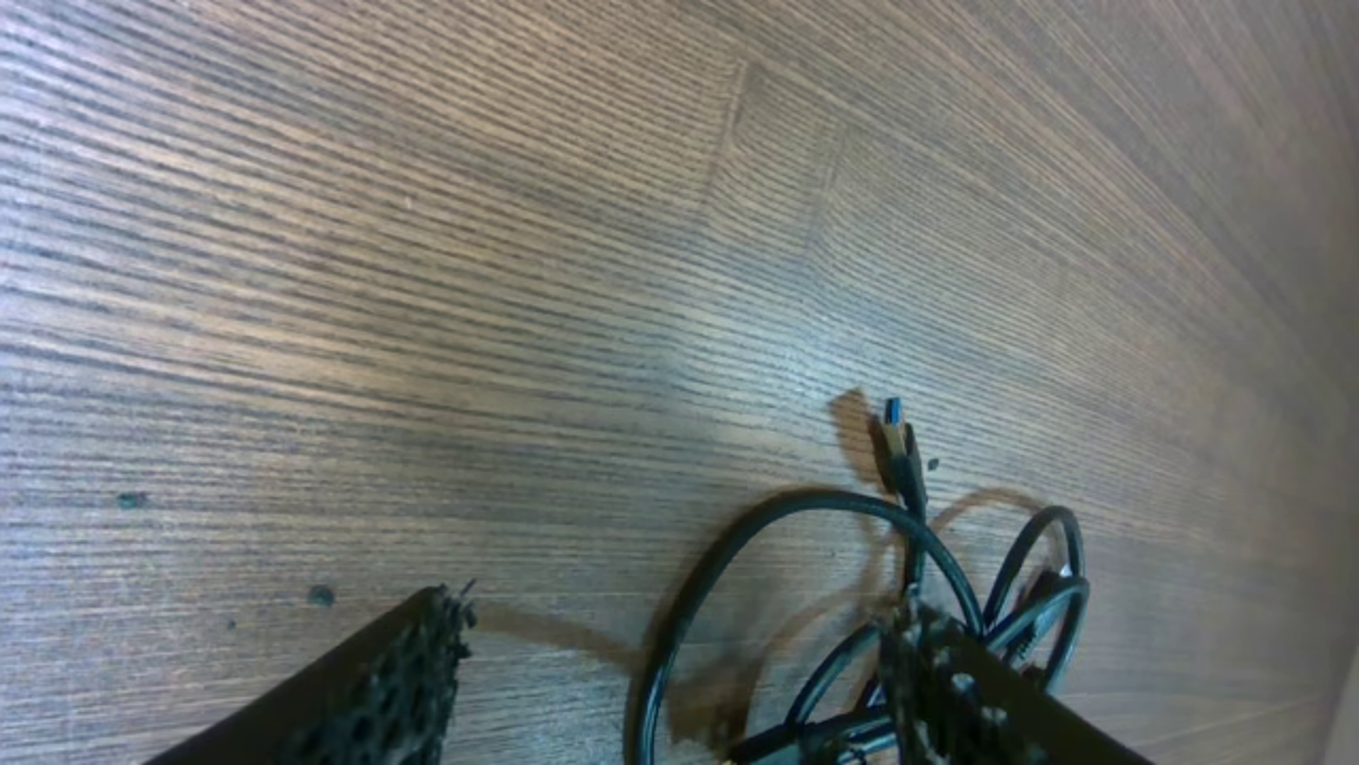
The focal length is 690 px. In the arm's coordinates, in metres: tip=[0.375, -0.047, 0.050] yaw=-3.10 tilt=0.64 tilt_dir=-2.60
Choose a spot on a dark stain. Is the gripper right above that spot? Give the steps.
Dark stain: at (319, 596)
Where the gripper would land: (510, 497)
Error right in the picture: about -0.039 m
Error up in the picture: about -0.012 m
Picture right, in the arm's axes = (cos(yaw), sin(yaw)) = (cos(-3.10), sin(-3.10)) = (-0.999, -0.042)
Picture up, in the arm's axes = (-sin(yaw), cos(yaw)) = (0.042, -0.999)
Move = error right * picture right + error up * picture up = -0.039 * (-0.999, -0.042) + (-0.012) * (0.042, -0.999) = (0.038, 0.014) m
Target = tip + move = (0.375, -0.047) + (0.038, 0.014) = (0.413, -0.033) m
Length of the move = sqrt(0.038^2 + 0.014^2) = 0.040 m
Lined up (within 0.02 m)? 0.040 >= 0.02, so no
